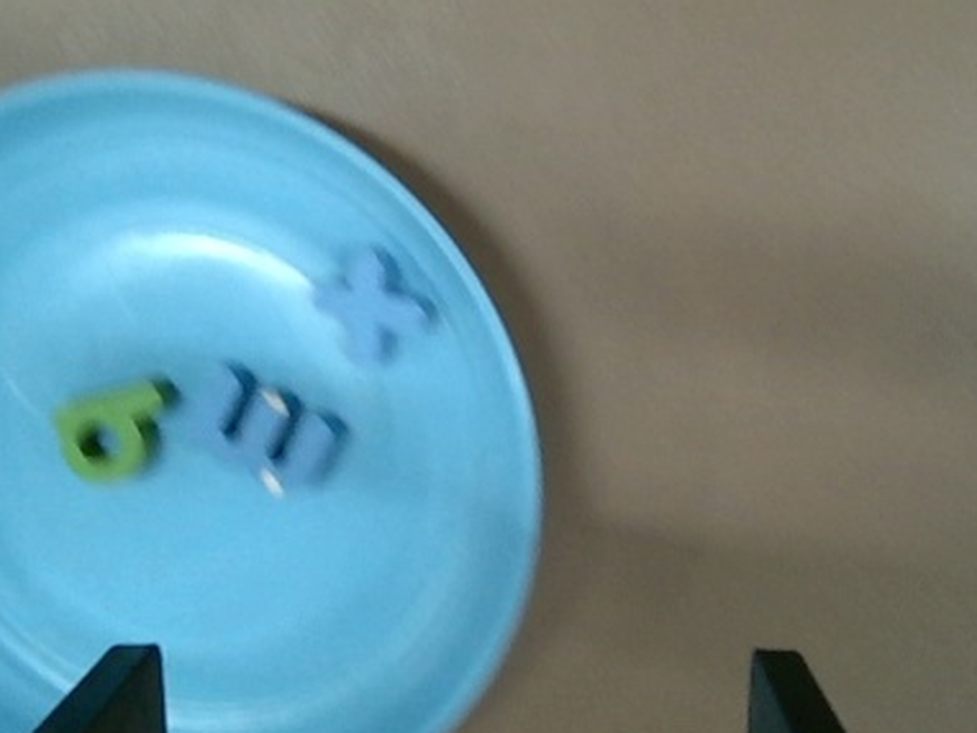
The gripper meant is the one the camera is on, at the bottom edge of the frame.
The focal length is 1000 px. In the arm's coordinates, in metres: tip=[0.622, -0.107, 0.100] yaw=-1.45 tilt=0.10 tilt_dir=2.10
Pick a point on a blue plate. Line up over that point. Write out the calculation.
Blue plate: at (85, 239)
Spot straight below the gripper: (507, 538)
Offset right in the image ≈ -0.113 m
Offset up in the image ≈ 0.075 m
Image right, in the arm's axes = (cos(yaw), sin(yaw)) = (cos(-1.45), sin(-1.45)) = (0.121, -0.993)
Image up, in the arm's axes = (-sin(yaw), cos(yaw)) = (0.993, 0.121)
Move = offset right · image right + offset up · image up = -0.113 · (0.121, -0.993) + 0.075 · (0.993, 0.121) = (0.061, 0.121) m
Goal = tip + move = (0.622, -0.107) + (0.061, 0.121) = (0.683, 0.014) m
Distance to move = √(0.061² + 0.121²) = 0.136 m
Lined up before moving (within 0.02 m)? 0.136 ≥ 0.02, so no
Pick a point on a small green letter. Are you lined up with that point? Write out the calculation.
Small green letter: at (108, 431)
Spot straight below the gripper: (507, 538)
Offset right in the image ≈ -0.110 m
Offset up in the image ≈ 0.022 m
Image right, in the arm's axes = (cos(yaw), sin(yaw)) = (cos(-1.45), sin(-1.45)) = (0.121, -0.993)
Image up, in the arm's axes = (-sin(yaw), cos(yaw)) = (0.993, 0.121)
Move = offset right · image right + offset up · image up = -0.110 · (0.121, -0.993) + 0.022 · (0.993, 0.121) = (0.009, 0.112) m
Goal = tip + move = (0.622, -0.107) + (0.009, 0.112) = (0.631, 0.005) m
Distance to move = √(0.009² + 0.112²) = 0.112 m
Lined up (within 0.02 m)? 0.112 ≥ 0.02, so no
